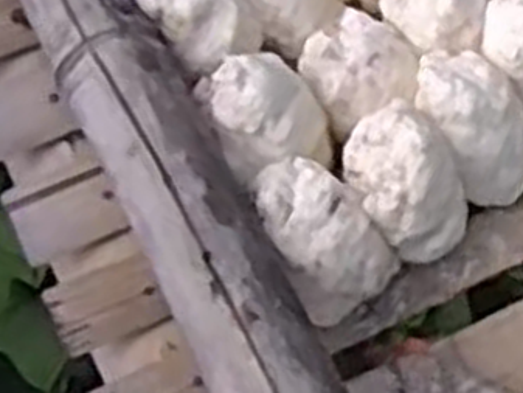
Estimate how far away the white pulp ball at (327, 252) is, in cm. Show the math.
Opposite edges: (269, 164), (362, 303)
True size ≈ 9.3 cm
Size in pixels = √((362 − 269)² + (303 − 164)²) = 167 px
Focal length ≈ 1220 px
Distance = focal length × true size / size in pixels = 1220 × 9.3 / 167 = 67.9 cm
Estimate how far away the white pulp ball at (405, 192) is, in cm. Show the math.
Opposite edges: (365, 116), (453, 248)
True size ≈ 9.1 cm
Size in pixels = √((453 − 365)² + (248 − 116)²) = 159 px
Distance = focal length × true size / size in pixels = 1220 × 9.1 / 159 = 69.8 cm
